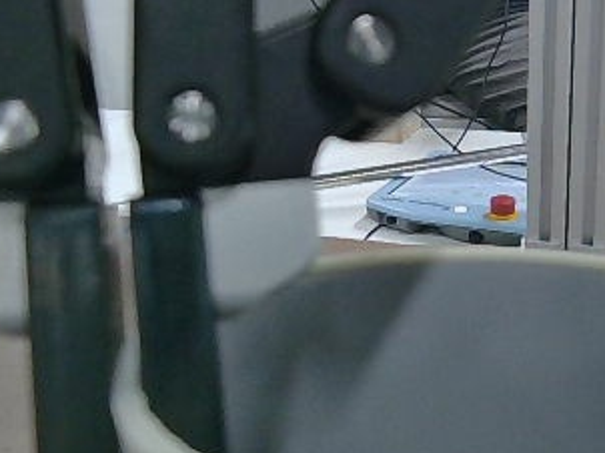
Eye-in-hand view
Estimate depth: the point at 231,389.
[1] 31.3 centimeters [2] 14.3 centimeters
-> [2] 14.3 centimeters
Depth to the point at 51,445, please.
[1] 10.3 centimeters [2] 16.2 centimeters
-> [1] 10.3 centimeters
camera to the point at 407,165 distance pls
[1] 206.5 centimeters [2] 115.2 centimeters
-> [2] 115.2 centimeters
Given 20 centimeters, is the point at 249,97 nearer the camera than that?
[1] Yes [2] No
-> [1] Yes
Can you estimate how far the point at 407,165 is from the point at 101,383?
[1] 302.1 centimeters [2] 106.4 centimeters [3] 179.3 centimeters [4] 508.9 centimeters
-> [2] 106.4 centimeters
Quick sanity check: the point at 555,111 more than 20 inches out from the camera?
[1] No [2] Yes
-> [2] Yes
